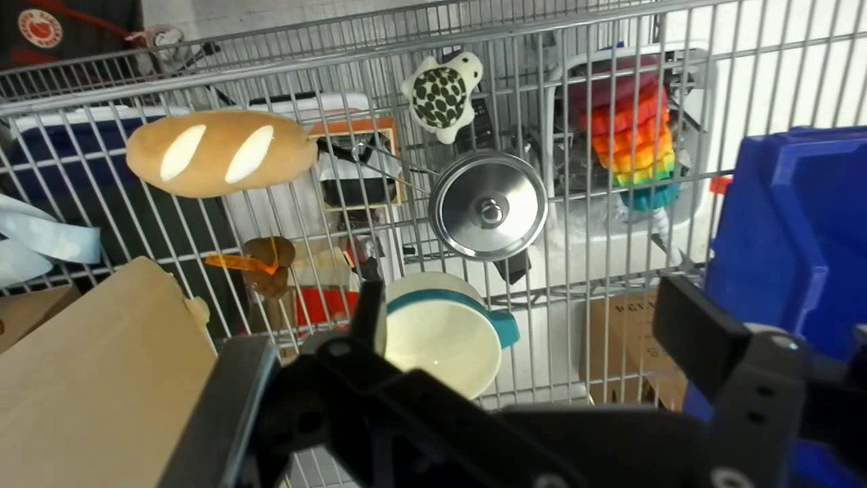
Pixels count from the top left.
the on-screen vertical direction for getting the spotted white toy at (437, 87) to the steel lid at (489, 200) is down
Carrying the spotted white toy at (437, 87) to the bread loaf at (206, 154) means a horizontal move to the left in the frame.
The bread loaf at (206, 154) sits, compared with the steel lid at (489, 200), to the left in the photo.
